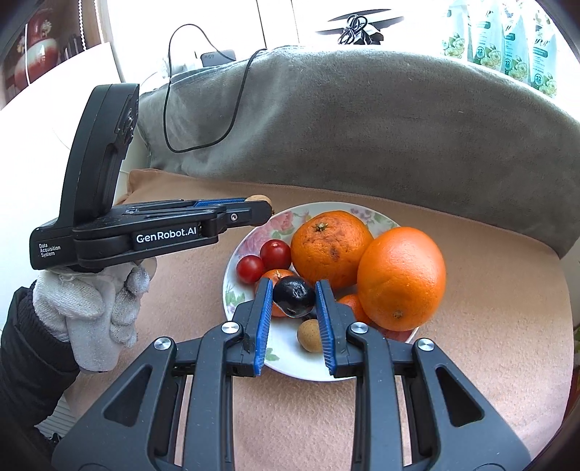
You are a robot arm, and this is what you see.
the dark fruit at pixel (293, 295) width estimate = 23 mm
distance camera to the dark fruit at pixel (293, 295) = 108 mm
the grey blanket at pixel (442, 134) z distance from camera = 164 mm
